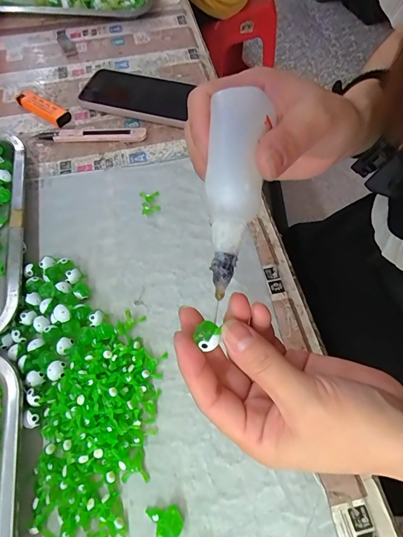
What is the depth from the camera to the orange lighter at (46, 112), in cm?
43.5
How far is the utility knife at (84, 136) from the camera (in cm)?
41.0
